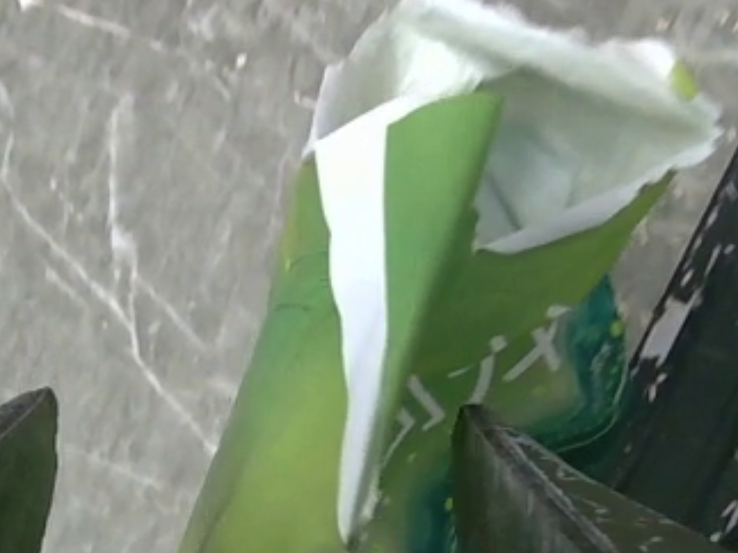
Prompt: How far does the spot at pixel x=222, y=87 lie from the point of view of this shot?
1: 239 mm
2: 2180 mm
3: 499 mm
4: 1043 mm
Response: 3: 499 mm

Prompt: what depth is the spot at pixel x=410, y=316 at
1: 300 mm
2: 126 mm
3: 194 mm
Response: 2: 126 mm

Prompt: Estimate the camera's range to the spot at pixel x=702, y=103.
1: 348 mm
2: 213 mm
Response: 2: 213 mm

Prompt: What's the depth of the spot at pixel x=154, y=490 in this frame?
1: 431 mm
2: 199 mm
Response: 1: 431 mm

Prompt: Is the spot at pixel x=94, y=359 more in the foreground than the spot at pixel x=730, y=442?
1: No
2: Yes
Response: 1: No

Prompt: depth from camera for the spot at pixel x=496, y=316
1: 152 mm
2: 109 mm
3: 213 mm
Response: 3: 213 mm

